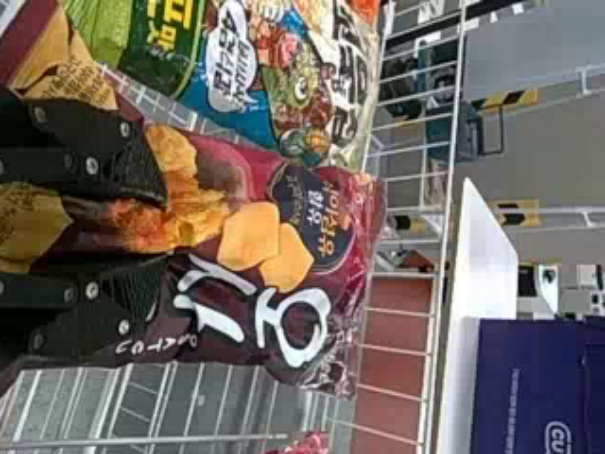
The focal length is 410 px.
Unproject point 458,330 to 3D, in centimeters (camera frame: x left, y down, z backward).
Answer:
(-37.2, 24.6, -97.7)

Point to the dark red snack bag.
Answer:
[275, 256]

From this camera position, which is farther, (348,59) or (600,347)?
(600,347)

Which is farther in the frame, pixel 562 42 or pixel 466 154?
pixel 562 42

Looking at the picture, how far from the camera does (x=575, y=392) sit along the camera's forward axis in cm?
87.1

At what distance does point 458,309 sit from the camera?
38.87 inches

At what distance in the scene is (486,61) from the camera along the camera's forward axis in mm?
2293

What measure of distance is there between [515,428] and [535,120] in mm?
1610

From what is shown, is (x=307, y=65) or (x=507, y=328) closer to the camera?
(x=307, y=65)

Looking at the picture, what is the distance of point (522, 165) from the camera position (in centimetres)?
197.8

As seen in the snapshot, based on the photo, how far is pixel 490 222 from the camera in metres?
1.205

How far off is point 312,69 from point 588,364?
94.8 cm

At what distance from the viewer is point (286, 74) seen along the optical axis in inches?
9.76

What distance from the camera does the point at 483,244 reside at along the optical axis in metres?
1.145

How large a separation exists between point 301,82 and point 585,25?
7.859ft

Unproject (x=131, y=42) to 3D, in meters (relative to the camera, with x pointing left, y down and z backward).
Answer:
(0.078, -0.084, -0.185)

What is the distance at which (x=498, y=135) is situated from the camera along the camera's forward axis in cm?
209.9

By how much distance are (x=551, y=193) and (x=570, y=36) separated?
846 millimetres
